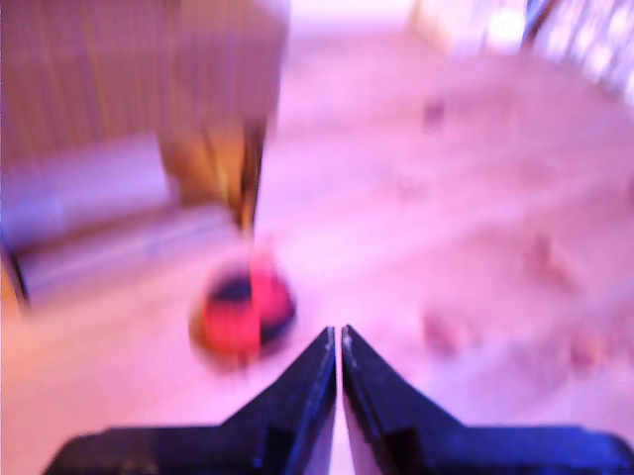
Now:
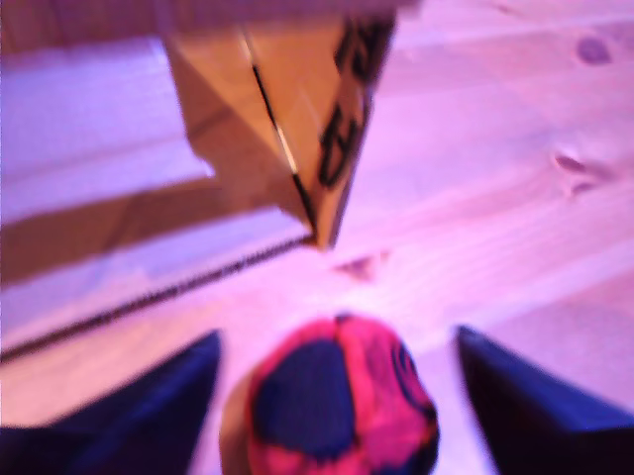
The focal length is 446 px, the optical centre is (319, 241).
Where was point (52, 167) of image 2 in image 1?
[93, 185]
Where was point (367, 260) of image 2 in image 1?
[273, 238]
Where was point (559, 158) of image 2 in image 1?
[397, 178]
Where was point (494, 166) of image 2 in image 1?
[355, 183]
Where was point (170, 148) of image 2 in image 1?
[157, 175]
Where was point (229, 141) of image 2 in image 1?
[190, 170]
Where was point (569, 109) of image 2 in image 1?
[409, 147]
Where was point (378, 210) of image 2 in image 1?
[281, 210]
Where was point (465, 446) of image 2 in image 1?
[320, 327]
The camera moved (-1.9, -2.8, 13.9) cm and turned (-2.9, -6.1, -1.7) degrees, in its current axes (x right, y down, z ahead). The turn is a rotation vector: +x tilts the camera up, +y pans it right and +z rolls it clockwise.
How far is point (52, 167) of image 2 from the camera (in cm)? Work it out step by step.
Same point in image 1: (93, 185)
Lens distortion: small
Without the rotation = (93, 185) rotated by (2.9, 6.1, 1.7) degrees = (150, 159)
Disparity in x = 150 - 52 = 98 px
Pixels from centre = 150 - 319 = -169 px
Depth = (focal length * move right - pixels from centre * move ahead) / disparity = (446 * (-1.9) - (-169) * 13.9) / 98 = (-847.4 - (-2349.1)) / 98 = 1501.7 / 98 = 15.3 cm
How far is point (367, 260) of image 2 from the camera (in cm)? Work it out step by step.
Same point in image 1: (273, 238)
Lens distortion: small
Without the rotation = (273, 238) rotated by (2.9, 6.1, 1.7) degrees = (321, 215)
Disparity in x = 321 - 367 = -46 px
Pixels from centre = 321 - 319 = 2 px
Depth = (focal length * move right - pixels from centre * move ahead) / disparity = (446 * (-1.9) - 2 * 13.9) / (-46) = (-847.4 - 27.8) / (-46) = -875.2 / (-46) = 19.0 cm
